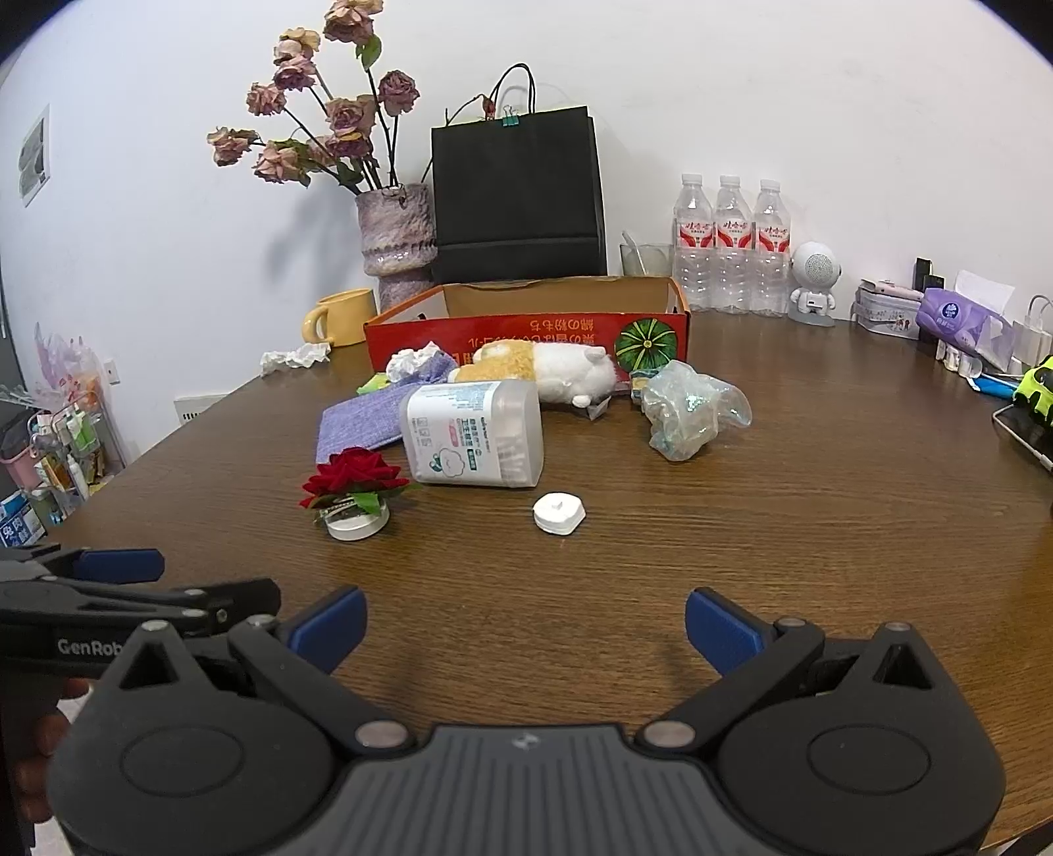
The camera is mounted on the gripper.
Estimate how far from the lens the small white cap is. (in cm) 27.8 cm
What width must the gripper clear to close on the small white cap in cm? 3.1 cm
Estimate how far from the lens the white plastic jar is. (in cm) 29.7 cm
